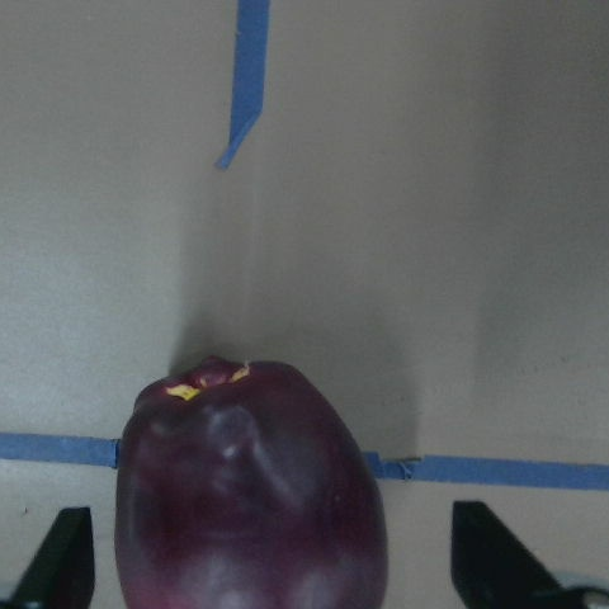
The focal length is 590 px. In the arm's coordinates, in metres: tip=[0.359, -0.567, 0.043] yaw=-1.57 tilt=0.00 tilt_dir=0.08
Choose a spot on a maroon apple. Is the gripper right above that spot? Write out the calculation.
Maroon apple: pixel (251, 508)
Where the gripper would land: (268, 518)
Error right in the picture: about -0.005 m
Error up in the picture: about 0.010 m
Picture right, in the arm's axes = (cos(yaw), sin(yaw)) = (cos(-1.57), sin(-1.57)) = (0.001, -1.000)
Picture up, in the arm's axes = (-sin(yaw), cos(yaw)) = (1.000, 0.001)
Move = error right * picture right + error up * picture up = -0.005 * (0.001, -1.000) + 0.010 * (1.000, 0.001) = (0.010, 0.005) m
Target = tip + move = (0.359, -0.567) + (0.010, 0.005) = (0.369, -0.562) m
Distance to move = sqrt(0.010^2 + 0.005^2) = 0.011 m
Lined up (within 0.02 m)? 0.011 < 0.02, so yes
